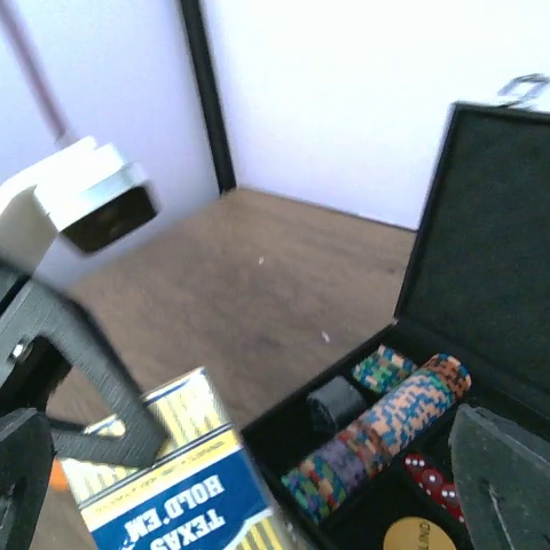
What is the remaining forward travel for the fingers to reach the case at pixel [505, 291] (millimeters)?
Approx. 251 millimeters

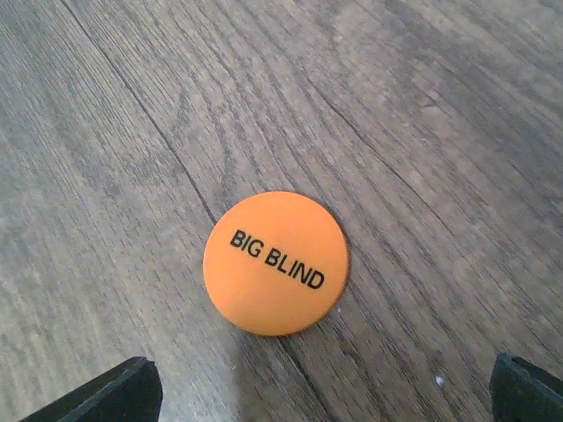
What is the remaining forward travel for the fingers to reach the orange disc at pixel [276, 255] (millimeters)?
Approx. 43 millimeters

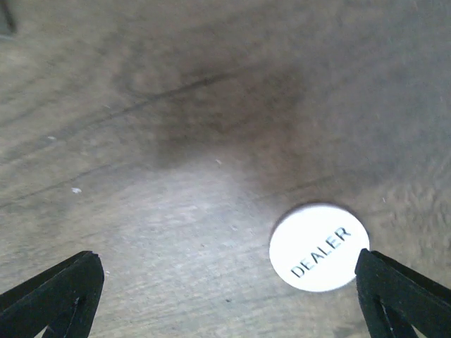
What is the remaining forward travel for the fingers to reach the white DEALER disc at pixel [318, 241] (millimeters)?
Approx. 35 millimeters

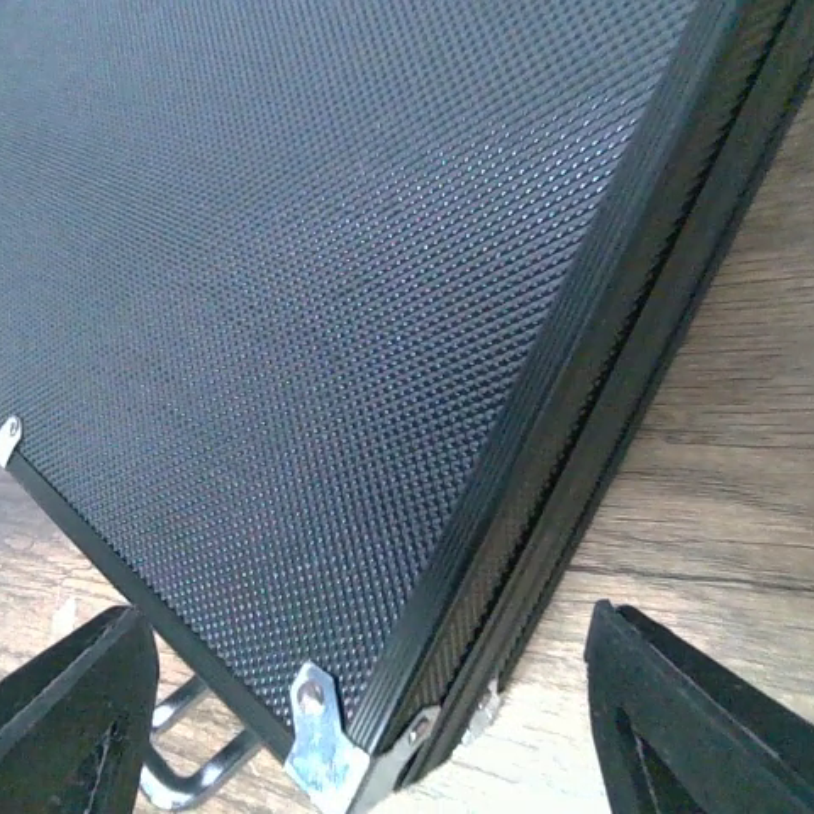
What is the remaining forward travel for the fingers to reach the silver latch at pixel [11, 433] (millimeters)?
Approx. 102 millimeters

